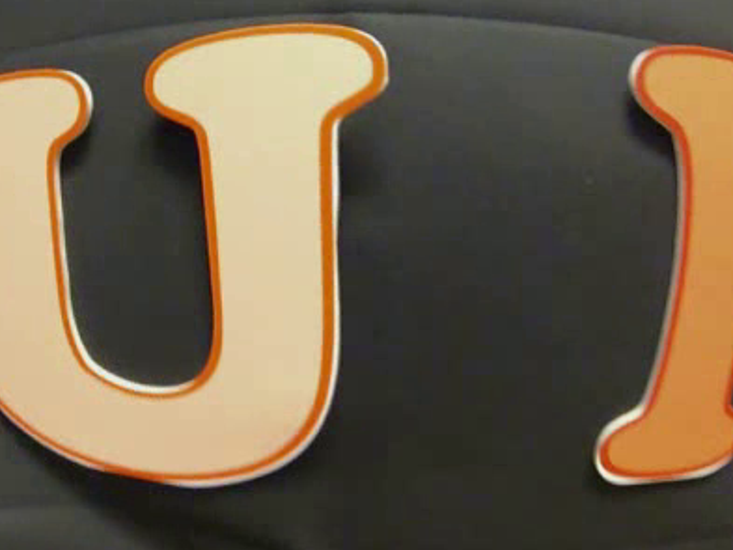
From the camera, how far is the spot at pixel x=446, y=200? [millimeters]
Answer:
About 325 mm.
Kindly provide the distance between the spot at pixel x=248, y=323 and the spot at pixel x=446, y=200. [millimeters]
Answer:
About 135 mm.
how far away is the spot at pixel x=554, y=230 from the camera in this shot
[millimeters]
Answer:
About 325 mm.
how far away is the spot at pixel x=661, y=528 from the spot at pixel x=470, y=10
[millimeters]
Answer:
About 405 mm.
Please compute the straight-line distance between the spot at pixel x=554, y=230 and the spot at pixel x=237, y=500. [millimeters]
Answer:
About 268 mm.
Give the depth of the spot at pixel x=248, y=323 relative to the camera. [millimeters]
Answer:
About 328 mm.
